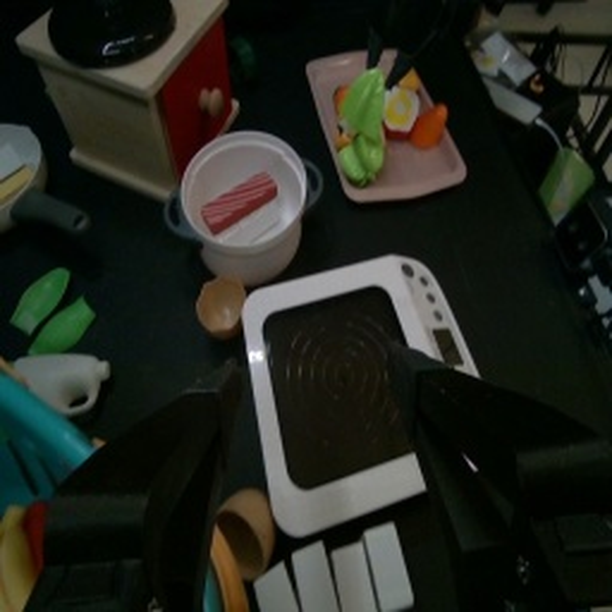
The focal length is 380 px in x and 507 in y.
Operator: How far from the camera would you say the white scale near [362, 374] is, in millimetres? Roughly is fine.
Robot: 263 millimetres.
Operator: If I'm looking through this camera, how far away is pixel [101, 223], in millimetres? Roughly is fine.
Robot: 355 millimetres.
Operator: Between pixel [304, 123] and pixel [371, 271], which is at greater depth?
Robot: Pixel [304, 123].
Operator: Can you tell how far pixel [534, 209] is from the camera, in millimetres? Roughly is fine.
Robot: 376 millimetres.
